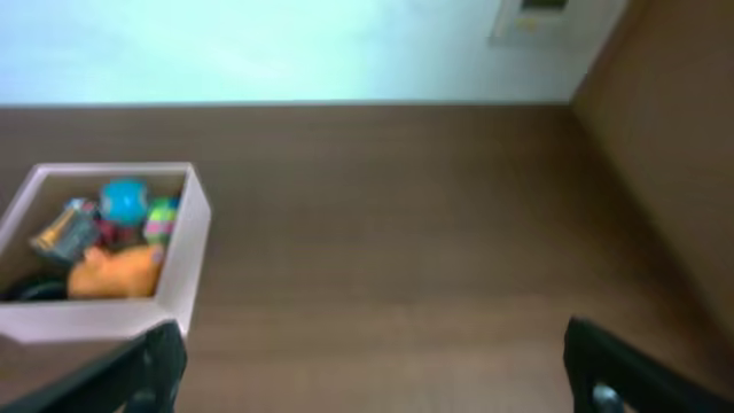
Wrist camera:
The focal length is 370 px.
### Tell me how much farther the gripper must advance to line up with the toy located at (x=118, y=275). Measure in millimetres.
258

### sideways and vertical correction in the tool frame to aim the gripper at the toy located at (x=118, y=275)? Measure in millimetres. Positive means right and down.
(-267, 165)

